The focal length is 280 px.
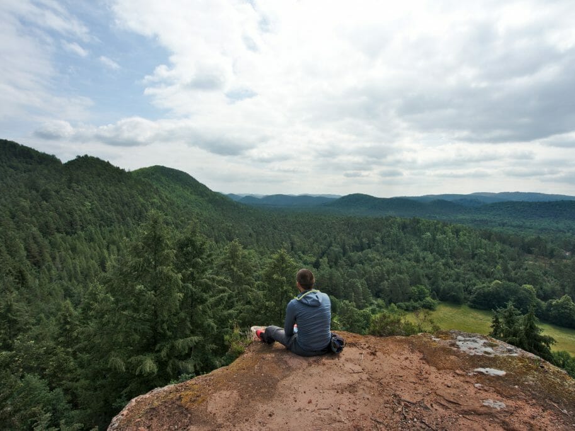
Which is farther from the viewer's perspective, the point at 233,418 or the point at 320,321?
the point at 320,321

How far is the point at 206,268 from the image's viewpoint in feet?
51.0

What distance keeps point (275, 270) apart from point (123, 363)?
37.7ft

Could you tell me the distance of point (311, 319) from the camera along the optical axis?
5612mm

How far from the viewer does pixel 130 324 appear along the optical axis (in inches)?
437

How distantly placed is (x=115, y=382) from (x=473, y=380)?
13182mm

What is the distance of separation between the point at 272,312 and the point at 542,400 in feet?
52.4

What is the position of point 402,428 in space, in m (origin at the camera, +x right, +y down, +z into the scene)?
(1.63, 3.04, 4.00)

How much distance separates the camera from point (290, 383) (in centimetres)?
493

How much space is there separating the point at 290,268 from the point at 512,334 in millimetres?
21241

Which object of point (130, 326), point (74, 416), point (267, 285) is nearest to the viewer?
point (130, 326)

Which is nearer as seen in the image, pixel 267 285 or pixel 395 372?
pixel 395 372

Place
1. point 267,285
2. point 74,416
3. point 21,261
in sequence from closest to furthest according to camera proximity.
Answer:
point 74,416 < point 267,285 < point 21,261

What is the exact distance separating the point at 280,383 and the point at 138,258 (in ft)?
30.6

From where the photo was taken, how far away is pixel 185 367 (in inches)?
425

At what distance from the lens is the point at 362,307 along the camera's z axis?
2818 inches

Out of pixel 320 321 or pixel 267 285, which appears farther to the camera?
pixel 267 285

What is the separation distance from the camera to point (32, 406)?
612 inches

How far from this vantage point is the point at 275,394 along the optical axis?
4.66 metres

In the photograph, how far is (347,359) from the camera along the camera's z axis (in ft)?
19.0

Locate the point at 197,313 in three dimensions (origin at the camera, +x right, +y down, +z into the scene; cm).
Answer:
(-429, 473, 1320)

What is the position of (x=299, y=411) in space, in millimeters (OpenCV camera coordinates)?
(183, 3025, 4285)

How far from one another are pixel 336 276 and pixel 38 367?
6068cm
